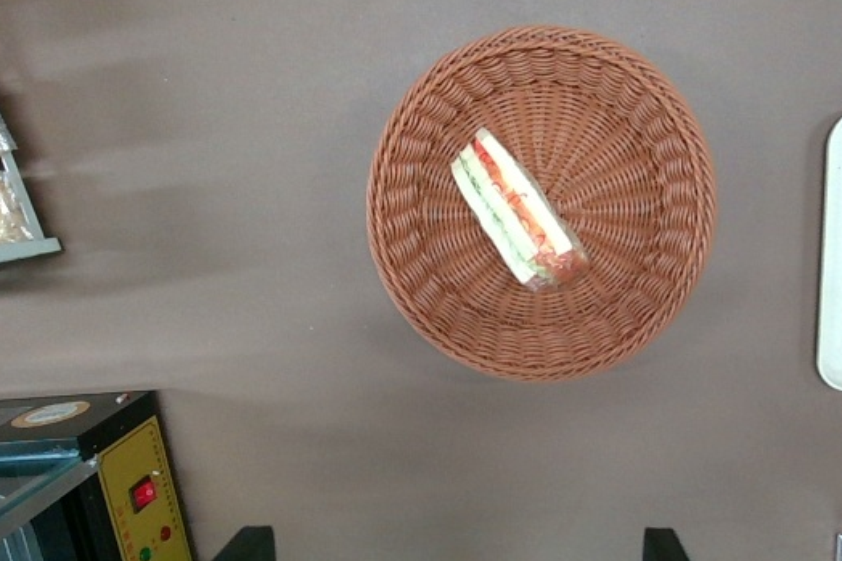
[request] Comparing the plastic-wrapped sandwich with the reddish-brown wicker basket at pixel (582, 111), is it an error to call the plastic-wrapped sandwich the larger one?
[reply] yes
[request] Of the left or right border of the picture, which does the reddish-brown wicker basket at pixel (582, 111) sit nearer to?
[reply] right
